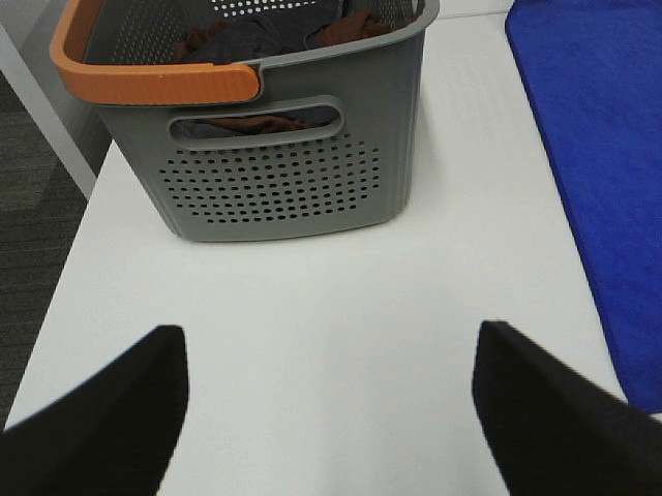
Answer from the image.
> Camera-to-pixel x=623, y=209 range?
45.5 centimeters.
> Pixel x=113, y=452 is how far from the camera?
8.2 centimeters.
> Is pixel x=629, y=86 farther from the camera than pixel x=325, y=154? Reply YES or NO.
YES.
